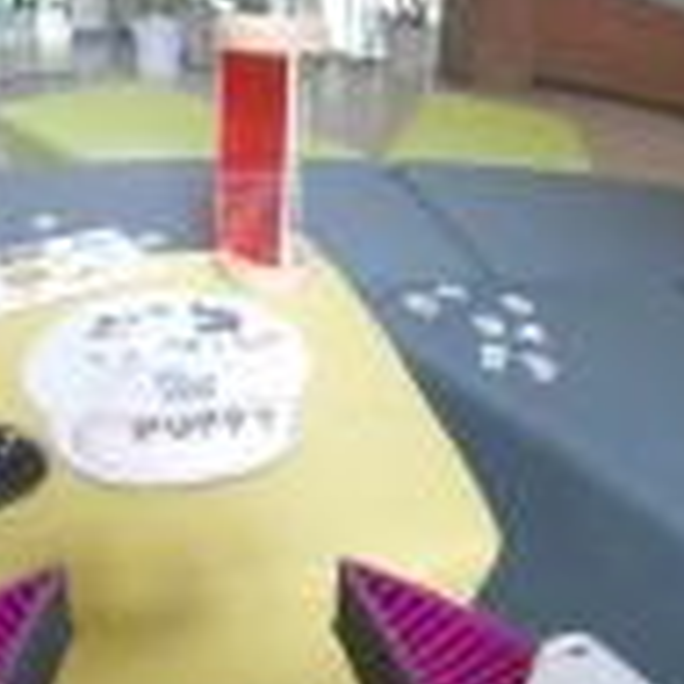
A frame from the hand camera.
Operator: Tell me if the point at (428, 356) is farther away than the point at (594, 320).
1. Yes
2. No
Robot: 2
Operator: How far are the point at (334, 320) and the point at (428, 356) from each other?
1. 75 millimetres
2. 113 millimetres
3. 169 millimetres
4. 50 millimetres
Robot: 2
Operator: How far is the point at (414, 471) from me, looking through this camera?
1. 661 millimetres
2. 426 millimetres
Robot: 2
